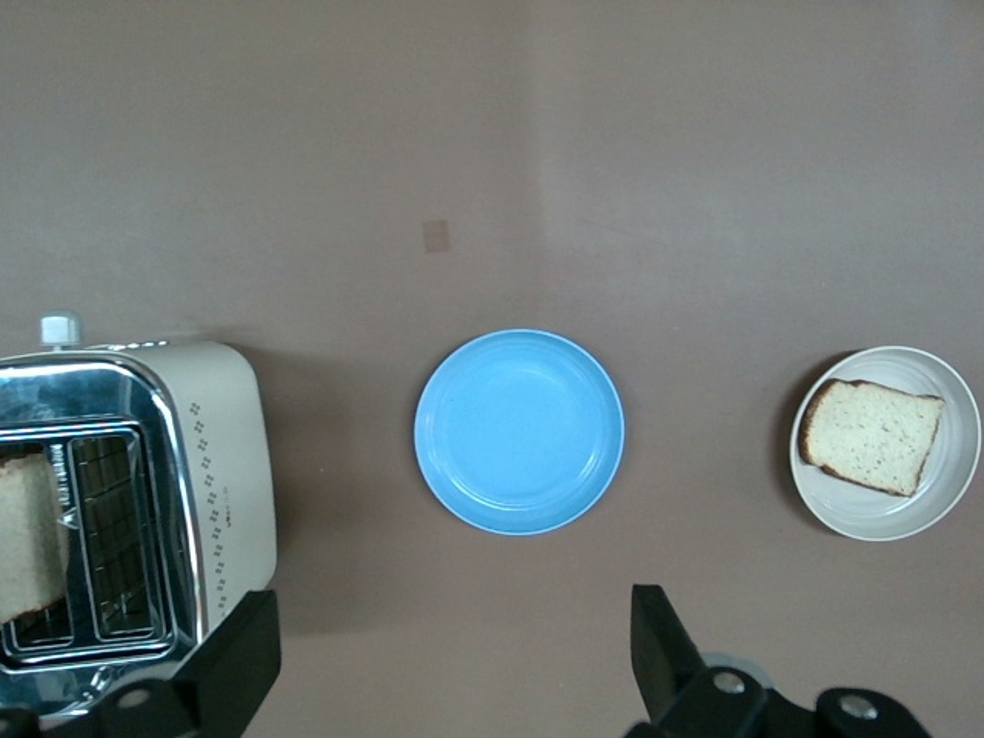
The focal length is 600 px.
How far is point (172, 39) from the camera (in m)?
0.529
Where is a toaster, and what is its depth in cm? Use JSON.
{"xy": [148, 429], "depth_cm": 38.8}
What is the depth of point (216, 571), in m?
0.426
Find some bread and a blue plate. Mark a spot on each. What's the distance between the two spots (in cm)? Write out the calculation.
Bread: pixel (866, 431), depth ≈ 58.8 cm
Blue plate: pixel (520, 422), depth ≈ 58.0 cm
Difference across the image ≈ 34.5 cm
Depth difference = 58.8 - 58.0 = 0.8 cm
Distance = sqrt(difference across the image^2 + depth difference^2) = sqrt(34.5^2 + 0.8^2) = 34.5 cm
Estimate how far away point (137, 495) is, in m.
0.400
